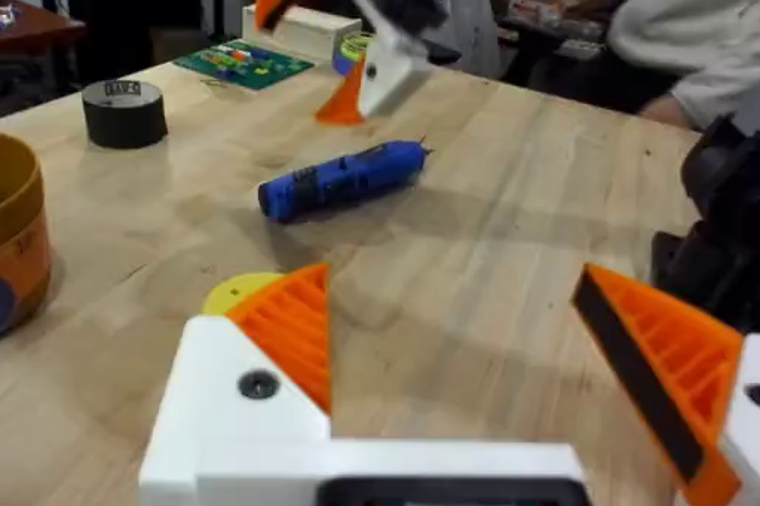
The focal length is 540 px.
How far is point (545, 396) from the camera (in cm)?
37.3
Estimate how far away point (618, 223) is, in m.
0.580
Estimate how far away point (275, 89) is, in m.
0.795
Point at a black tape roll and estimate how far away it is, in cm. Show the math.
Pixel: (125, 113)
Endpoints: (84, 118), (164, 109)
Size in pixels = sqrt((164 - 84)**2 + (118 - 109)**2) = 81 px
Real size ~ 8.4 cm
Distance = focal length * real size / size in pixels = 540 * 8.4 / 81 = 56.0 cm
